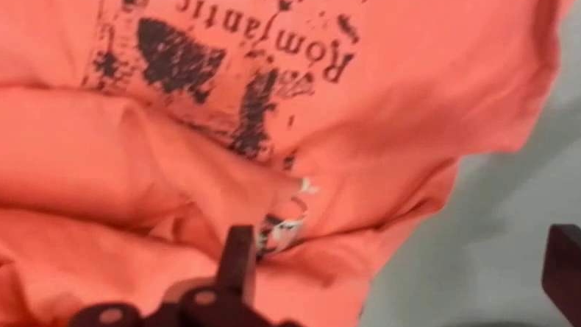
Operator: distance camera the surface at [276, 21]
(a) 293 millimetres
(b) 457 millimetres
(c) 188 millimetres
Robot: (a) 293 millimetres
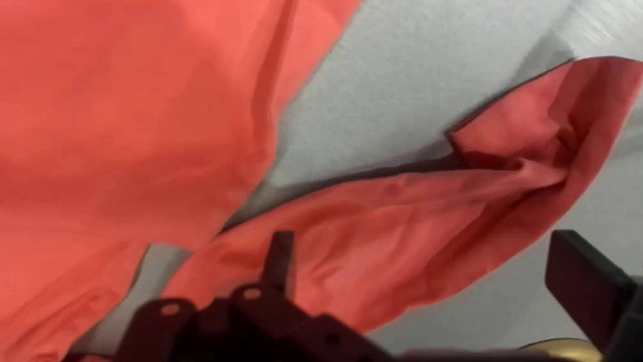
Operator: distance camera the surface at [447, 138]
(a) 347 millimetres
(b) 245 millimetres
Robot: (b) 245 millimetres
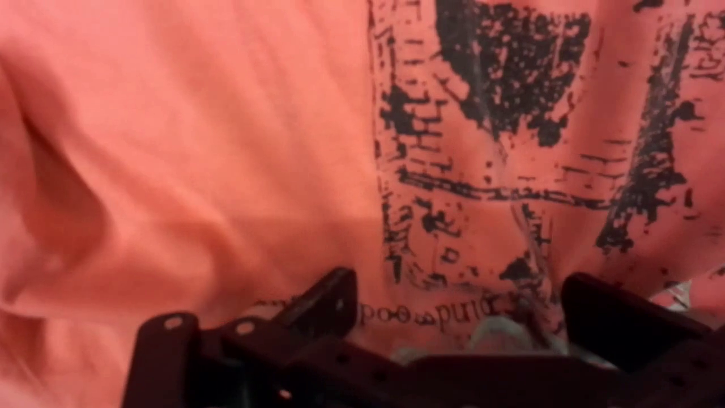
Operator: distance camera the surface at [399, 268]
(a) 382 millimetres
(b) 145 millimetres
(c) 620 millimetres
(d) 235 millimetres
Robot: (b) 145 millimetres
